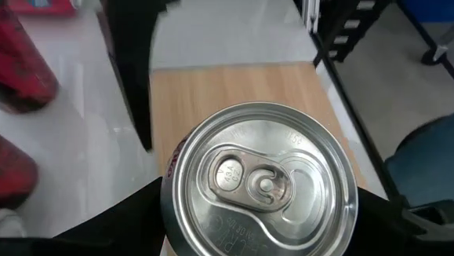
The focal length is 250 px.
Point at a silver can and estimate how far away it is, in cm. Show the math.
Position in the image: (259, 203)
Edges: (161, 191), (356, 191)
Apparent size = 356 - 161 = 195 px
Actual size: about 6.1 cm
Depth = focal length * actual size / apparent size = 250 * 6.1 / 195 = 7.8 cm
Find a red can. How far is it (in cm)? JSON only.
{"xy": [1, 53], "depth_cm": 20.8}
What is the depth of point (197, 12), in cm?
38.9
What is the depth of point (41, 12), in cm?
33.2
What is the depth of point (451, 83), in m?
1.577
